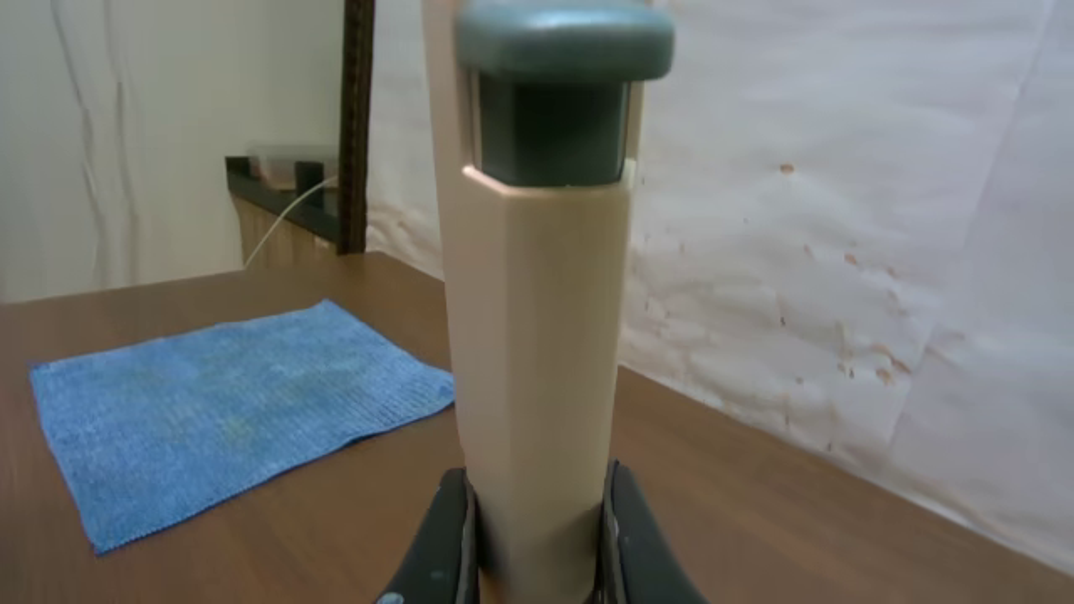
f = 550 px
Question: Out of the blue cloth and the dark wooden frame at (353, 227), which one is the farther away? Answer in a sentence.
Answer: The more distant is the dark wooden frame.

